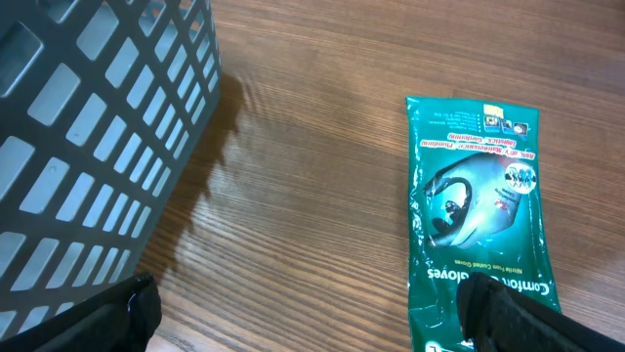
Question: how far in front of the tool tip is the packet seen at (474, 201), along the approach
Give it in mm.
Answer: 191mm

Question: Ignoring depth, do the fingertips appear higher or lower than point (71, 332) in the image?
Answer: higher

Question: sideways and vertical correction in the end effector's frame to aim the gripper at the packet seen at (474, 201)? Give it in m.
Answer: 0.155m right; 0.082m down

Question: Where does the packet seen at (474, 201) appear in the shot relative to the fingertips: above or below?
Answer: above

